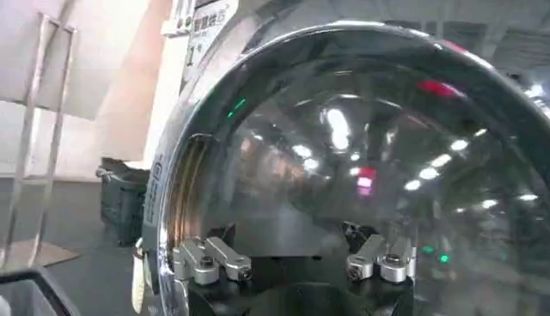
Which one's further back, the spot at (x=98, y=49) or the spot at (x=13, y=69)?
spot at (x=98, y=49)
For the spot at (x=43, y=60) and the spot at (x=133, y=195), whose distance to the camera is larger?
spot at (x=133, y=195)
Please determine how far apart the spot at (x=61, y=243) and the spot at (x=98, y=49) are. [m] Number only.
1.03
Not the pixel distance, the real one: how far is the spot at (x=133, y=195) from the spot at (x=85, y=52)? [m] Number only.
0.75
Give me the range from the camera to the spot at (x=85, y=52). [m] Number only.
1.37
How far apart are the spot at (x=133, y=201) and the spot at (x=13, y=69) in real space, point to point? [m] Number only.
0.77
